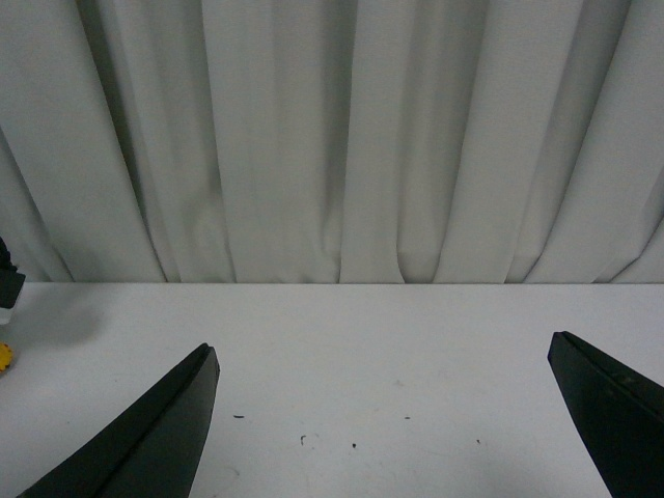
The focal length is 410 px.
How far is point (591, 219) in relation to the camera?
49.6 centimetres

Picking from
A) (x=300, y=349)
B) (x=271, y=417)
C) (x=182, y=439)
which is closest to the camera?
(x=182, y=439)

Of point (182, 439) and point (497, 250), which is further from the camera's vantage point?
point (497, 250)

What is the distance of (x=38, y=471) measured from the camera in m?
0.35

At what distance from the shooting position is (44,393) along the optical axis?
0.42m

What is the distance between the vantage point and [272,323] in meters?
0.51

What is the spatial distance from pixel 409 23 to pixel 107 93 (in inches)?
12.70

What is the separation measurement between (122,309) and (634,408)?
56.7 cm

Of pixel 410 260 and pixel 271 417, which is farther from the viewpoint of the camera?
pixel 410 260

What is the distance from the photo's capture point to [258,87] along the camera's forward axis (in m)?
0.41

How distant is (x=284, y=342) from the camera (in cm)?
47.8

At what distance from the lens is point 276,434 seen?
14.70 inches

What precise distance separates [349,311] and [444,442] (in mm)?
202

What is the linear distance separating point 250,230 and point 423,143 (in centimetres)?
23.1

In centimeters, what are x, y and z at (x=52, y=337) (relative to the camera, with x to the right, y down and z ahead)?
(-33.4, 10.0, 48.9)

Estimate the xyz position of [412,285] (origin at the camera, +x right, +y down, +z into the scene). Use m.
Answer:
(0.111, 0.044, 0.573)

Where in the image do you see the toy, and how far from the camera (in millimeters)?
[4, 357], 441 millimeters

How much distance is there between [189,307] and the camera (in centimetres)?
53.6
